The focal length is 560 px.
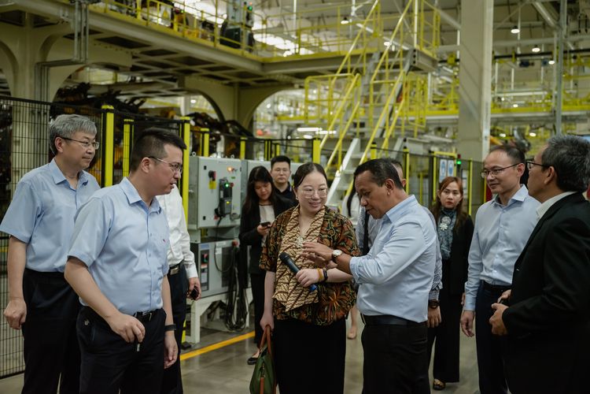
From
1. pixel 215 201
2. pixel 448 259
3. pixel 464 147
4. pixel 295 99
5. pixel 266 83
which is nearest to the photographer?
pixel 448 259

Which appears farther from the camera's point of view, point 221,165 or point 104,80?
point 104,80

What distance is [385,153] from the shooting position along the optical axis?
10414mm

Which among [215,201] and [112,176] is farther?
[215,201]

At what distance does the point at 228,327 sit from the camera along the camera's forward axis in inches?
266

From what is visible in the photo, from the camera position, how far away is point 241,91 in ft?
51.2

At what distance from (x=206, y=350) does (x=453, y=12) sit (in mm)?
16524

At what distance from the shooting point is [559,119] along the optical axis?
13586 millimetres

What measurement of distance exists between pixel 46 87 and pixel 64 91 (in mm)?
2169

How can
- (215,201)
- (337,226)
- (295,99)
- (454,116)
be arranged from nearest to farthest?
1. (337,226)
2. (215,201)
3. (454,116)
4. (295,99)

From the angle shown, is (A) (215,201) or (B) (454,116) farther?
(B) (454,116)

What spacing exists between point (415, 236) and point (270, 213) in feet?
10.2

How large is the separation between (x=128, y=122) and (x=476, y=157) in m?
8.64

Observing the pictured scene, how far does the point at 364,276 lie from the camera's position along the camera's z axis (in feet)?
9.04

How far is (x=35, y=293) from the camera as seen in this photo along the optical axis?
3232mm

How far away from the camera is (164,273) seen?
2807 millimetres

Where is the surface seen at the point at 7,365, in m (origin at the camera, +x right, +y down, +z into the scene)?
(-2.73, 1.59, 5.29)

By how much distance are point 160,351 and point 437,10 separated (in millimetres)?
12219

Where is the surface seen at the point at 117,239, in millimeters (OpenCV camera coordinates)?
(-790, 191, 2480)

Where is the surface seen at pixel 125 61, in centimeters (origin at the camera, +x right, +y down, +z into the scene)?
(-349, -278, 1148)

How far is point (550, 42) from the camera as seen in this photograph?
16.6 m

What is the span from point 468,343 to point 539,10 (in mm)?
11844

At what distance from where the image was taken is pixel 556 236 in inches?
89.9
